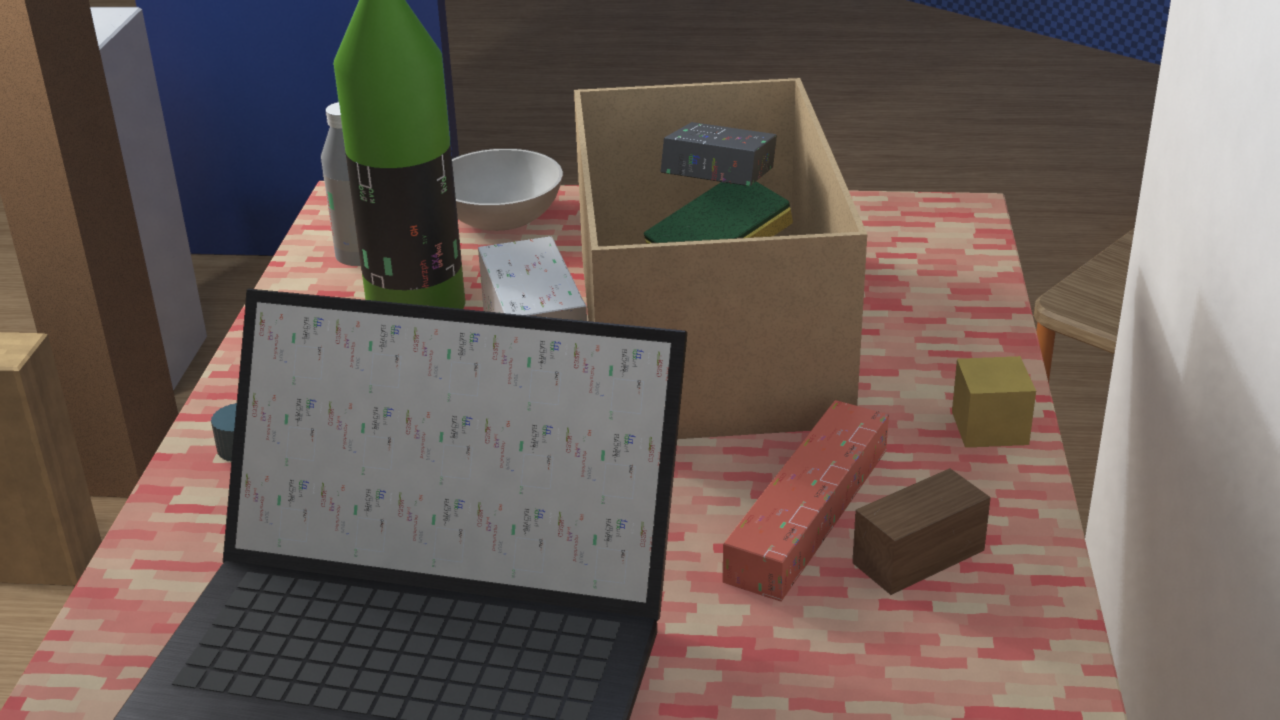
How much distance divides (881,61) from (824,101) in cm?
33.1

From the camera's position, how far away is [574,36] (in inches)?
182.11

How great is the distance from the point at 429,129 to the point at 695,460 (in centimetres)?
35.2

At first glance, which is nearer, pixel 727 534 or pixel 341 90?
pixel 727 534

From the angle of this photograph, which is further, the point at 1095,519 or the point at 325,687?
the point at 1095,519

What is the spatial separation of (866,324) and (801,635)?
404 mm

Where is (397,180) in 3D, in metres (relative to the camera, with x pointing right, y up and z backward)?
(-0.200, 0.148, -1.300)

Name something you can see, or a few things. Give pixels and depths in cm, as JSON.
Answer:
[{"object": "box", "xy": [804, 501], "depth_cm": 109.7}, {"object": "cube", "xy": [993, 401], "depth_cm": 118.5}]

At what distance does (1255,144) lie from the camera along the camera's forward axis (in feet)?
3.905

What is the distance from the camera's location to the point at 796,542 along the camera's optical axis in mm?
1060

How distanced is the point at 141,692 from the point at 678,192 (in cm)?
67.7

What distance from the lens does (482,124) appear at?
161.37 inches

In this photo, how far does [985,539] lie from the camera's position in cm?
109.6

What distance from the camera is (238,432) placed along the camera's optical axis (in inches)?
42.96

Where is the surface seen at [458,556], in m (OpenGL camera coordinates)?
(-0.122, -0.132, -1.059)

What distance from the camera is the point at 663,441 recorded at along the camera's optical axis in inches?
40.57

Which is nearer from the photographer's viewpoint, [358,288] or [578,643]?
[578,643]

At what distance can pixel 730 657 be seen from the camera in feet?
3.336
